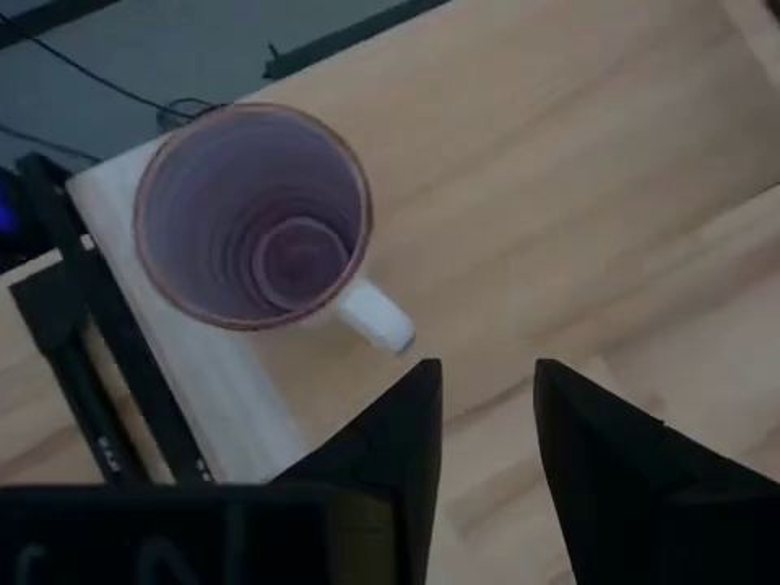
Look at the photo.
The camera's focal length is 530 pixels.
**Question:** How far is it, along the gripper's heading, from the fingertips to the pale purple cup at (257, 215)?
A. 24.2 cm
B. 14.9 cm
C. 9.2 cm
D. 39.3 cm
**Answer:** B

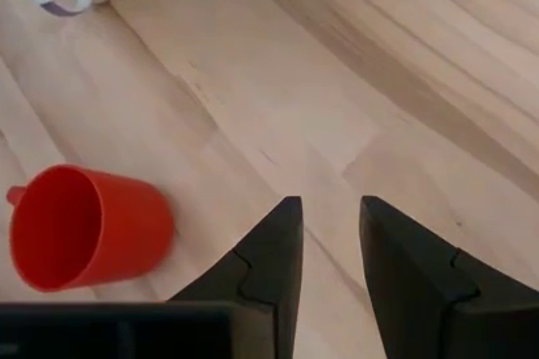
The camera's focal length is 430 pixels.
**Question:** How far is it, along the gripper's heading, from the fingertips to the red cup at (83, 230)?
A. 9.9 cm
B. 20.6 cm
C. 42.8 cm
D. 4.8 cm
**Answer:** B

